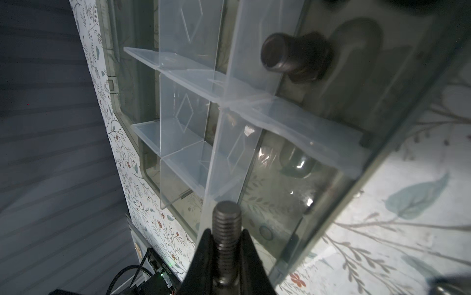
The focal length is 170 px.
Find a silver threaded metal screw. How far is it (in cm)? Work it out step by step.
Position in the image: (226, 212)
Edge pixels: (214, 242), (238, 243)
Span in the image = √((238 - 214)² + (243 - 242)²) = 24 px
Real span ≈ 1.2 cm
Distance from the camera = focal length · real span / span in the image = 170 · 1.2 / 24 = 8.5 cm
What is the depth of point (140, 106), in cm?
18.5
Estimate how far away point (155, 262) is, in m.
0.479
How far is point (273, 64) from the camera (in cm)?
7.8
